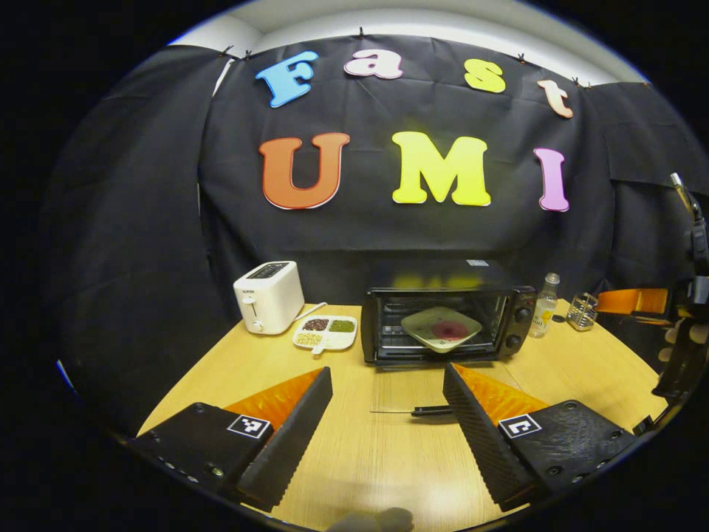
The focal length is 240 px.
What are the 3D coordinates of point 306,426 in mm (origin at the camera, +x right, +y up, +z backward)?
(-29, -91, -92)

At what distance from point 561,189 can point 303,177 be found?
3.232ft

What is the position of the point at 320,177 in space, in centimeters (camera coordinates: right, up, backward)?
(-12.4, 33.4, -73.8)

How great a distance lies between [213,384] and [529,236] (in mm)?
1094

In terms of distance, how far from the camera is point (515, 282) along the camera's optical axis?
1.258 feet

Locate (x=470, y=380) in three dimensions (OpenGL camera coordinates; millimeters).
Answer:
(64, -76, -109)

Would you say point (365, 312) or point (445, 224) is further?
point (445, 224)

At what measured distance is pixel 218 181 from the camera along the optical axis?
71.8cm

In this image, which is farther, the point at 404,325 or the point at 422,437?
the point at 404,325

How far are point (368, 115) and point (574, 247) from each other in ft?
3.345

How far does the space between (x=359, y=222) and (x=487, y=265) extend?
1.406 feet

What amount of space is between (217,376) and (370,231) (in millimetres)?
650

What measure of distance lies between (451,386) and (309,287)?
2.420 ft

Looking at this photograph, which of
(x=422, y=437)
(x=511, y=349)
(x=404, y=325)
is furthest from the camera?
(x=404, y=325)

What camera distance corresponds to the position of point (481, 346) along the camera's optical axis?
41.7 centimetres

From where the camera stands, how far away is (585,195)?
59.2 centimetres

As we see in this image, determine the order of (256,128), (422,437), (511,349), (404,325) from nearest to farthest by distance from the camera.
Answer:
(422,437), (511,349), (404,325), (256,128)

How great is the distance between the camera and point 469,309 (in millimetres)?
550

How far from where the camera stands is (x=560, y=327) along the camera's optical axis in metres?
0.456

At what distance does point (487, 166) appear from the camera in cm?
67.0

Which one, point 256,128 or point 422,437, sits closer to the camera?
point 422,437

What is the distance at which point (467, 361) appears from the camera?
41.8 centimetres

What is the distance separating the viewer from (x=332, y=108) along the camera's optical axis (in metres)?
0.670
